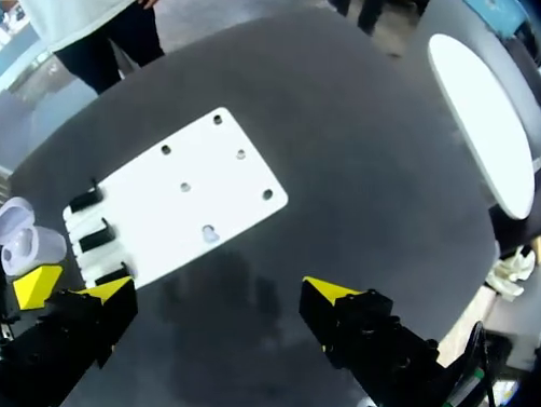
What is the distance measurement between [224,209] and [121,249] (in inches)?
5.73

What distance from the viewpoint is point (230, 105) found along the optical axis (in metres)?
0.302

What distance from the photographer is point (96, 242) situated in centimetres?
22.0

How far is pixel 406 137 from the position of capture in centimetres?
31.1

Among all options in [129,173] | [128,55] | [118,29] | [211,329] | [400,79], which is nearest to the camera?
[211,329]

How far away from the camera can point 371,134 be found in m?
0.306

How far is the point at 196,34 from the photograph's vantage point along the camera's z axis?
1.236 m

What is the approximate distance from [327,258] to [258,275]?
0.278ft

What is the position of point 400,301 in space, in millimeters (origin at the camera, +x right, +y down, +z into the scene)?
(185, 131, 257)

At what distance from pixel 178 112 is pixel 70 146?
8.32 inches

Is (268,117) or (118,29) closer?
(268,117)

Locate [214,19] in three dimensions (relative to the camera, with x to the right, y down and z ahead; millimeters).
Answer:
(-342, -1395, 1282)

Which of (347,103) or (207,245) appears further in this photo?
(347,103)

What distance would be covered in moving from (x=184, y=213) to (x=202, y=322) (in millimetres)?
135

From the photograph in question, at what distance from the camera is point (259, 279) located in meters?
0.254

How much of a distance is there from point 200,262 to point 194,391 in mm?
183

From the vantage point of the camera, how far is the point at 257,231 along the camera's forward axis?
0.872ft

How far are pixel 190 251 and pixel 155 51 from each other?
2.660ft

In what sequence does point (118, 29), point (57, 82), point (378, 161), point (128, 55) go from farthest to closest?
point (57, 82)
point (128, 55)
point (118, 29)
point (378, 161)

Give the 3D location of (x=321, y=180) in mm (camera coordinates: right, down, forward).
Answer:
(66, -28, 285)

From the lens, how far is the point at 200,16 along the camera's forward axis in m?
1.298

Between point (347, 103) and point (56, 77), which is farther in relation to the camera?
point (56, 77)

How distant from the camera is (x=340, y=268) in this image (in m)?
0.263
